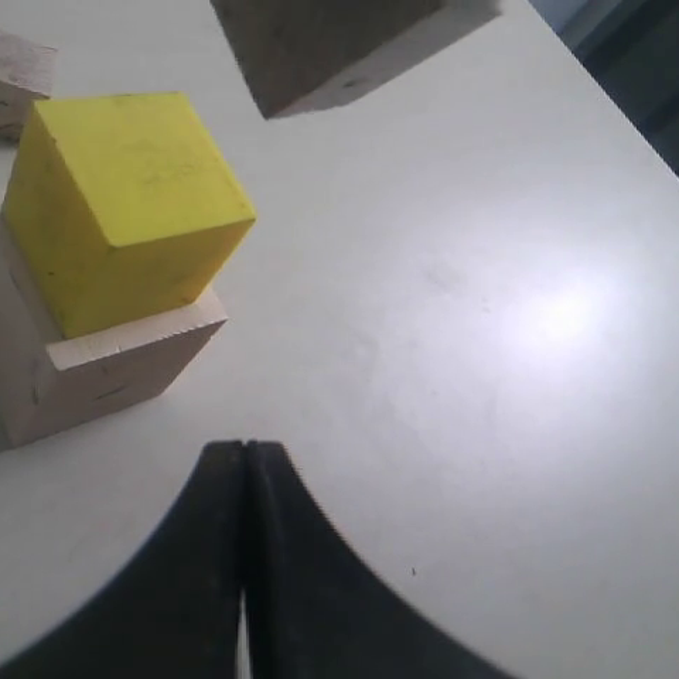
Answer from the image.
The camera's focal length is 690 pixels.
[request] is the yellow cube seen at (128, 211) thinner than 4.7cm across
Answer yes or no.
[reply] No
[request] hey which is further back, the yellow cube seen at (128, 211) or the smallest pale cube seen at (14, 70)
[reply] The smallest pale cube
